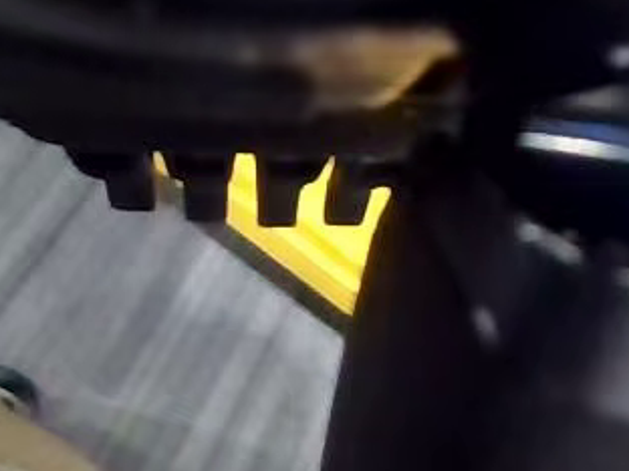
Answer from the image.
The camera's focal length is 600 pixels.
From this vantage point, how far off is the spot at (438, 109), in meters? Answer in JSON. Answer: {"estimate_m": 0.058}
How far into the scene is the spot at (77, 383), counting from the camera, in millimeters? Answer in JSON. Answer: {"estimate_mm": 558}
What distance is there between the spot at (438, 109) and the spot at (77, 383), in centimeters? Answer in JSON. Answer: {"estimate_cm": 57.5}
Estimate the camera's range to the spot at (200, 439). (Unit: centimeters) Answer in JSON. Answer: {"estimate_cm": 60.6}
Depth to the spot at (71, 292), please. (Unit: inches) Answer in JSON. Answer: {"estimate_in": 22.4}
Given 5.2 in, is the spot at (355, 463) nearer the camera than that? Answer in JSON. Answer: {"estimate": true}
